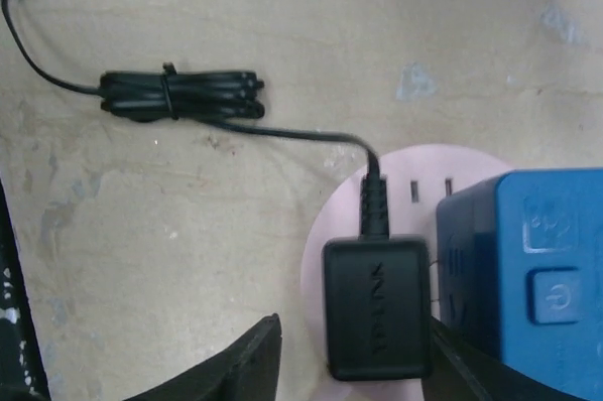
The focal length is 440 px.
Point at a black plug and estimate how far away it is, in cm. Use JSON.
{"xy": [374, 267], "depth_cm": 11.9}
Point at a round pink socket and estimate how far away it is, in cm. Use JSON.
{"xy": [428, 170], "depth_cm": 18.7}
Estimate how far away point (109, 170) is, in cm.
18.3
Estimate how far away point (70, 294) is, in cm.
18.2
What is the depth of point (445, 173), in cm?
18.8
